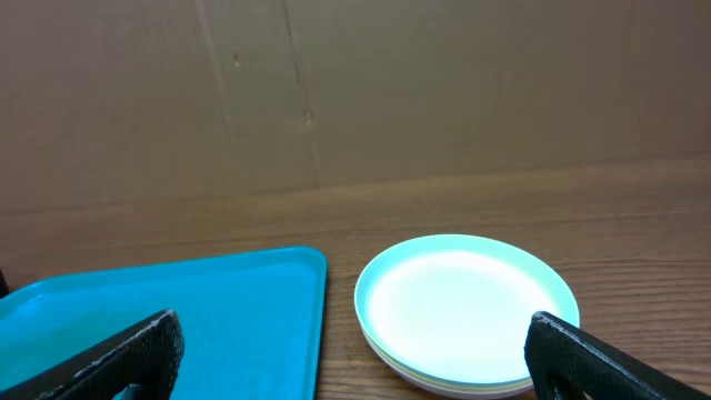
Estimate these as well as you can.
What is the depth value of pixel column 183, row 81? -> 61.3cm
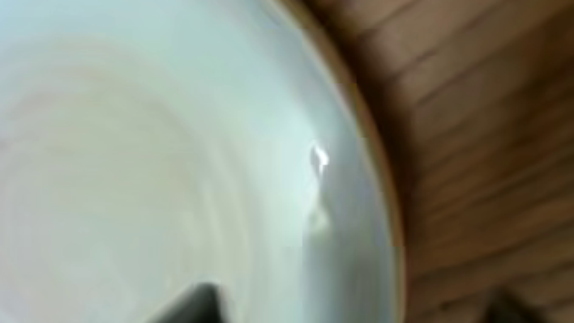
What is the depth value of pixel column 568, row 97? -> 11.9cm
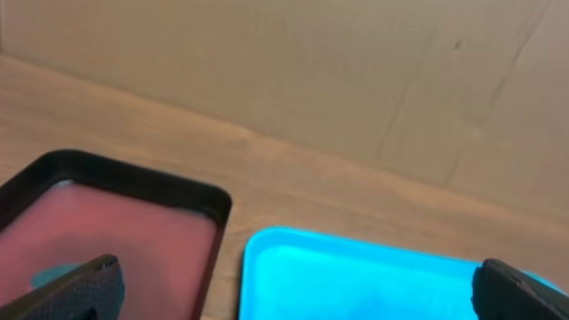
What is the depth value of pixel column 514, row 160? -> 62.7cm
